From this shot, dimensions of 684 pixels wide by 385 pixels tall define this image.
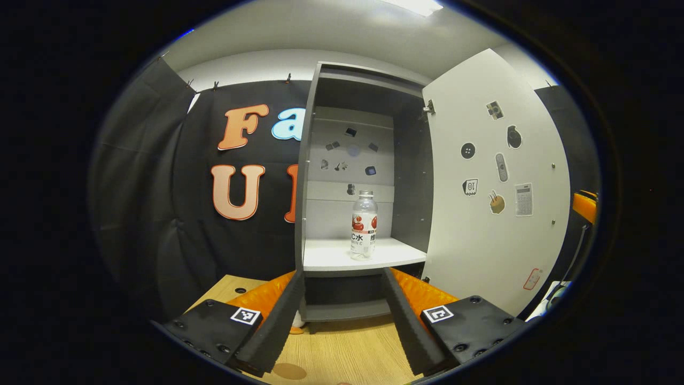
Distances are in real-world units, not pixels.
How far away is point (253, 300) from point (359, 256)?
36.0 centimetres

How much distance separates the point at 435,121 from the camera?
1.315 ft

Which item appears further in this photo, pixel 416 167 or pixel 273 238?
pixel 273 238

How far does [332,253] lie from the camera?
460 millimetres

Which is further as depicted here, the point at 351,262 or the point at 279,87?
the point at 279,87

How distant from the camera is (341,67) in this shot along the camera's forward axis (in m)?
0.39

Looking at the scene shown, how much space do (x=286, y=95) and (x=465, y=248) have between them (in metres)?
1.11

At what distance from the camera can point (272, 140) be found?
0.77 meters

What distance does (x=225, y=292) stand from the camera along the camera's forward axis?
529mm

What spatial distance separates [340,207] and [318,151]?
0.884 feet

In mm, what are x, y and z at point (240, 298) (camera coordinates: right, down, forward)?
(-68, 81, 82)

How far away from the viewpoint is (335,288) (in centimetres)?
53.4

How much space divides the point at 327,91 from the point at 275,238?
2.446 ft

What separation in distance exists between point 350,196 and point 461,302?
611mm

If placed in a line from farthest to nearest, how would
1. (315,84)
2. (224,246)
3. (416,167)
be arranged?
(224,246) → (416,167) → (315,84)

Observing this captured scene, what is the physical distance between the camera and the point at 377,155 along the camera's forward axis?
69.6 cm

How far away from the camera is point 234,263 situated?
2.376 ft

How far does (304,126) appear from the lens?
349mm

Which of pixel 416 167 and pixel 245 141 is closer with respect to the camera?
pixel 416 167

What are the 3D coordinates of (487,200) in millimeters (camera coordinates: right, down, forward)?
(286, 13, 242)

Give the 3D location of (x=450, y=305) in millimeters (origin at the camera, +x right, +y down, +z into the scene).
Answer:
(64, 73, 63)

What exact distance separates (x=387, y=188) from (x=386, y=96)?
1.354ft

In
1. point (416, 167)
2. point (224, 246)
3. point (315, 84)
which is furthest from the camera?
point (224, 246)
